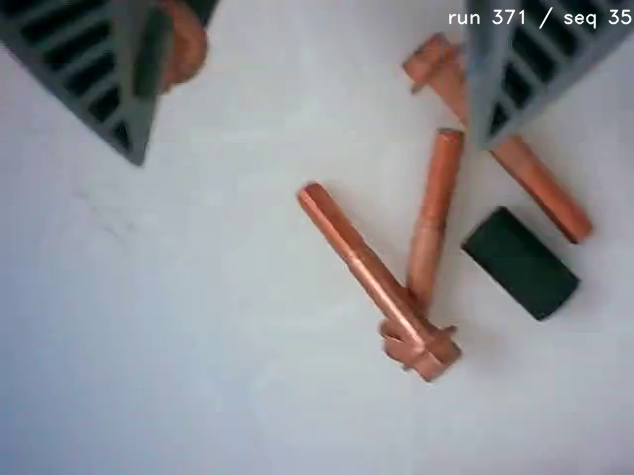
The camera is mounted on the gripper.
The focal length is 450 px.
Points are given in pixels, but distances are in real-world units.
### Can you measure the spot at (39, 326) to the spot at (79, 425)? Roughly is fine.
The 3D distance between the spot at (39, 326) and the spot at (79, 425) comes to 5 centimeters.

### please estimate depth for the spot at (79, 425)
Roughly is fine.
The camera's distance to the spot at (79, 425) comes out to 22 centimeters.

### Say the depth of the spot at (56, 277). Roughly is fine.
The distance between the lens and the spot at (56, 277) is 23 centimeters.

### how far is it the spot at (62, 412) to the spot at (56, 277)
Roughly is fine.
The spot at (62, 412) and the spot at (56, 277) sit about 7 centimeters from each other.

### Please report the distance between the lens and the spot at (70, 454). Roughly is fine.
The spot at (70, 454) lies at roughly 22 centimeters from the camera.

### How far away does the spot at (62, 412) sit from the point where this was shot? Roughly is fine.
The estimated depth of the spot at (62, 412) from the camera is 22 centimeters.

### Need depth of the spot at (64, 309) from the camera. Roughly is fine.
The estimated depth of the spot at (64, 309) from the camera is 23 centimeters.

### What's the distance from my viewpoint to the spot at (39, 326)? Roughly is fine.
Measured from the camera, the spot at (39, 326) is 23 centimeters away.

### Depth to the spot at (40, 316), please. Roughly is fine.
The range from the camera to the spot at (40, 316) is 23 centimeters.

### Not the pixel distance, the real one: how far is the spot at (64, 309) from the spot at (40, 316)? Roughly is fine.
Between the spot at (64, 309) and the spot at (40, 316), the distance is 1 centimeter.

